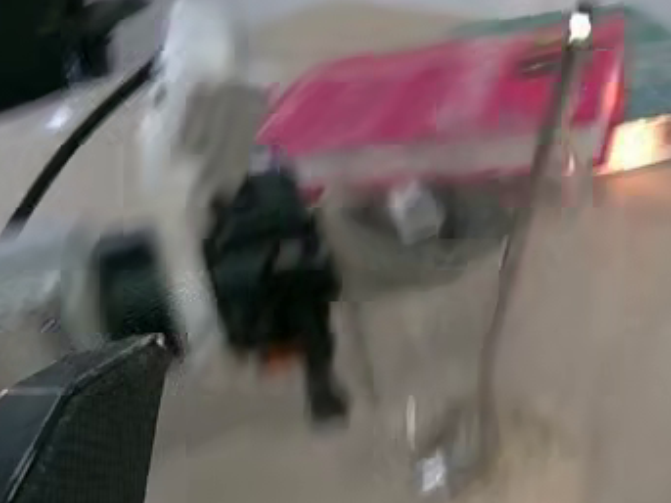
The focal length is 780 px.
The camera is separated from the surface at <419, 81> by 0.51 m.
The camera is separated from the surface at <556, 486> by 0.26 m.
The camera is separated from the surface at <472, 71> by 0.49 m.
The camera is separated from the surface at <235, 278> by 0.24 m.
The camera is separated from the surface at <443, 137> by 0.43 m.
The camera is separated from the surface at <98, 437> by 0.08 m.
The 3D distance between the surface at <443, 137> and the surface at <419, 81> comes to 0.10 m.
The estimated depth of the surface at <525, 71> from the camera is 0.47 m.
